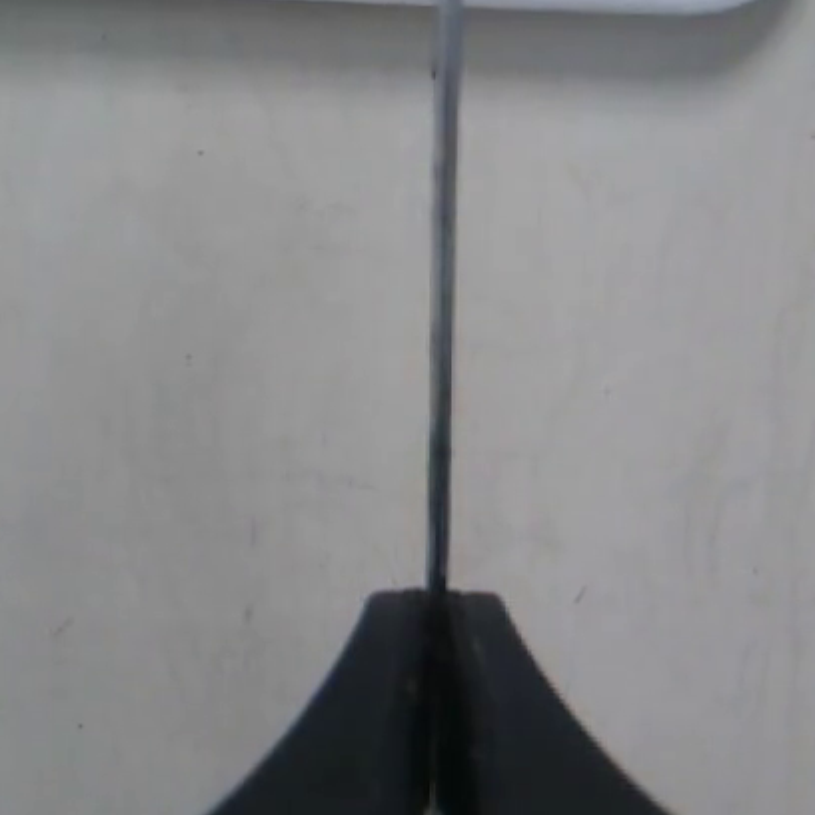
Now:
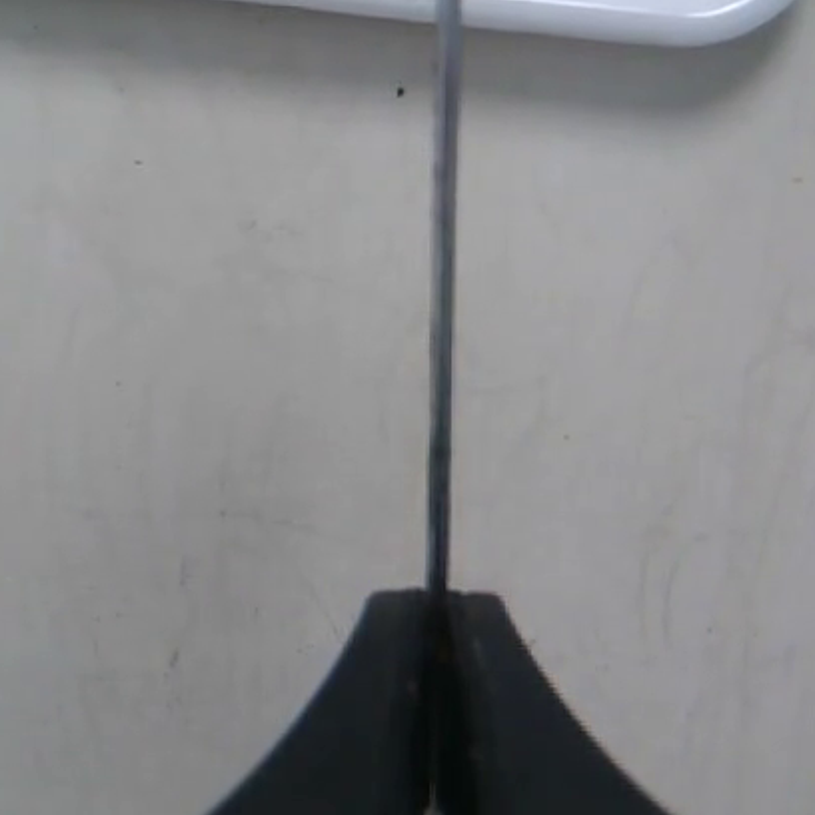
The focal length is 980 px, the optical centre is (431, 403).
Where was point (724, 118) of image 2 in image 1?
[740, 81]
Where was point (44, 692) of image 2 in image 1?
[131, 648]
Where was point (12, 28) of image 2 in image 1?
[84, 37]
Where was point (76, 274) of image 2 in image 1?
[147, 257]
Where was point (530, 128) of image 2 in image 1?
[557, 101]
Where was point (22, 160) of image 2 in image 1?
[96, 156]
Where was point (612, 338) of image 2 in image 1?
[644, 294]
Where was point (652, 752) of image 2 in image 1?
[705, 694]
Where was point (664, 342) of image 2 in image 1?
[694, 296]
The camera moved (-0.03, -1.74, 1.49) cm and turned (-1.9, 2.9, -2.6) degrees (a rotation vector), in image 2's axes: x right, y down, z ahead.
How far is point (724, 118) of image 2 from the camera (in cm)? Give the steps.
Match in image 1: (740, 81)
Lens distortion: small
Without the rotation = (740, 81) rotated by (1.9, -2.9, 2.6) degrees = (704, 63)
Disparity in y = 63 - 118 = -55 px
Pixels from centre = 63 - 403 = -340 px
Depth = (focal length · move down - pixels from centre · move ahead) / disparity = (980 · (-1.74) - (-340) · 1.49) / (-55) = (-1705.2 - (-506.6)) / (-55) = -1198.6 / (-55) = 21.8 cm
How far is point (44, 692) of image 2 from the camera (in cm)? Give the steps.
Match in image 1: (131, 648)
Lens distortion: small
Without the rotation = (131, 648) rotated by (1.9, -2.9, 2.6) degrees = (68, 603)
Disparity in y = 603 - 692 = -89 px
Pixels from centre = 603 - 403 = 200 px
Depth = (focal length · move down - pixels from centre · move ahead) / disparity = (980 · (-1.74) - 200 · 1.49) / (-89) = (-1705.2 - 298) / (-89) = -2003.2 / (-89) = 22.5 cm
